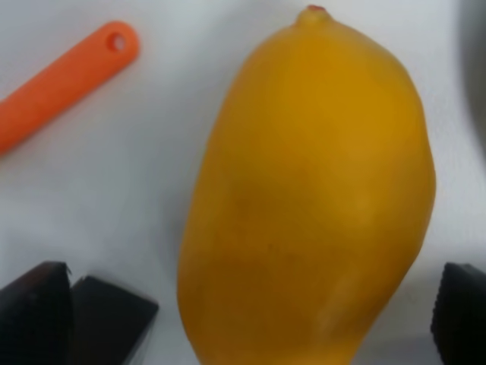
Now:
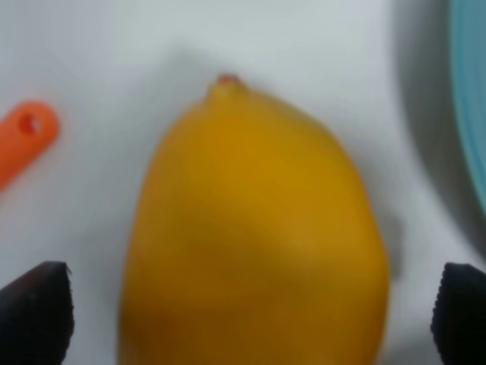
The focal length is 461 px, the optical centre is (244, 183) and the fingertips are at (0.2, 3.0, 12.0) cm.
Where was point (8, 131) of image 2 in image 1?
[95, 46]
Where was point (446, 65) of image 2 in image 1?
out of view
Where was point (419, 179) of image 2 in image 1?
[466, 128]
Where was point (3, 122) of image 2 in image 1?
[92, 36]
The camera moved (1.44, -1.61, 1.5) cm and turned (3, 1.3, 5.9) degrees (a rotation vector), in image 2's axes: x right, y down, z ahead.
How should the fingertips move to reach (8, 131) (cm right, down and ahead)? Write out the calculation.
In image 1: (95, 46)
Lens distortion: small
Without the rotation = (95, 46) rotated by (-3, -1.3, -5.9) degrees = (73, 87)
Parallax in x = 73 − 8 = 65 px
Pixels from centre = 73 − 244 = -171 px
Depth = (focal length × move right − pixels from centre × move ahead) / parallax = (461 × 1.44 − (-171) × 1.5) / 65 = (663.84 − (-256.5)) / 65 = 920.34 / 65 = 14.2 cm
Right of the camera = (x − centre x) × depth / focal length = (8 − 244) × 14.2 / 461 = -7.3 cm
Down from the camera = (y − centre y) × depth / focal length = (131 − 183) × 14.2 / 461 = -1.6 cm
From the fingertips = (right, down, depth) − fingertips = (-7.3, -1.6, 14.2) − (0.2, 3.0, 12.0) = (-7.5, -4.6, 2.2) cm
Would closing now pinch that exact spot? no
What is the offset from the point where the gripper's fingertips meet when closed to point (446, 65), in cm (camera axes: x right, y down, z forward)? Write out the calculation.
In image 1: out of view, so can't triangulate
Depth ≈ 13.1 cm
Right of the camera = (x − centre x) × depth / focal length = (446 − 244) × 13.1 / 461 = 5.7 cm
Down from the camera = (y − centre y) × depth / focal length = (65 − 183) × 13.1 / 461 = -3.4 cm
From the fingertips = (right, down, depth) − fingertips = (5.7, -3.4, 13.1) − (0.2, 3.0, 12.0) = (5.5, -6.4, 1.1) cm
Would closing now pinch that exact spot? no
